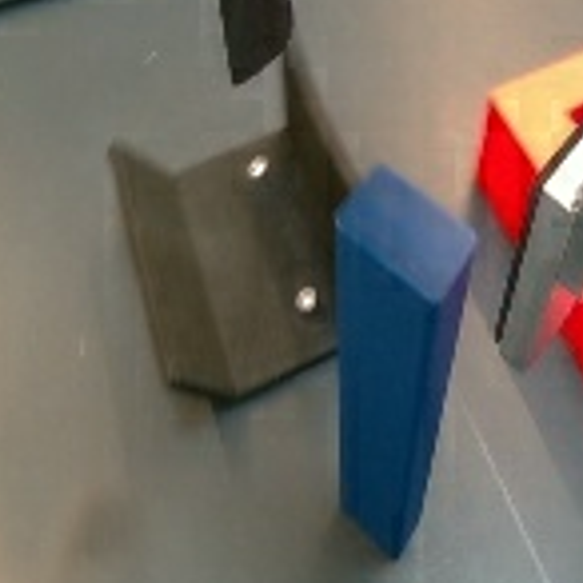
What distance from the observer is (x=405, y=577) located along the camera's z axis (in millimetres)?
265

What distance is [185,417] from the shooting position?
1.007 feet

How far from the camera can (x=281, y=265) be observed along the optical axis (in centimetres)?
33.4

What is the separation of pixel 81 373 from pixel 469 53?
28.5 centimetres

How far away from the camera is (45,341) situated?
0.332 meters

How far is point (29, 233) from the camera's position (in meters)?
0.366

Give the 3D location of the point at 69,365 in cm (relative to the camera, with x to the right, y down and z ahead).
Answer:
(-11.1, 2.8, 32.5)

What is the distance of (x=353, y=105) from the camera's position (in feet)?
1.298

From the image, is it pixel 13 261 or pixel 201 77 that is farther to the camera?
pixel 201 77

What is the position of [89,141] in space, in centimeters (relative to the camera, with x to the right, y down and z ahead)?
(-12.3, -6.9, 39.6)

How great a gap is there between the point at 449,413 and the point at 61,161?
0.256 meters

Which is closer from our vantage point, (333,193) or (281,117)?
(333,193)

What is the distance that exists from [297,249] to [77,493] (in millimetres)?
140

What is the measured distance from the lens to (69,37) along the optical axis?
441mm

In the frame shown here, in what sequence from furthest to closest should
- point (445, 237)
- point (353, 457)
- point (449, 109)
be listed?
1. point (449, 109)
2. point (353, 457)
3. point (445, 237)

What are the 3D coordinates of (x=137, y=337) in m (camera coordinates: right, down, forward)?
(-0.078, 0.018, 0.329)

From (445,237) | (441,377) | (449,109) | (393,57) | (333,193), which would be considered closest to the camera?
(445,237)

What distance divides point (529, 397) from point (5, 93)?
35.2 centimetres

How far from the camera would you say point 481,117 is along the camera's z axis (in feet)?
1.257

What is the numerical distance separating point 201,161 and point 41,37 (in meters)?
0.158

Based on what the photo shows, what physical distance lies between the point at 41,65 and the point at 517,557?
0.371m

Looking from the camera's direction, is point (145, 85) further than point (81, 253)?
Yes

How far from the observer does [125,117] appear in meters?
0.403
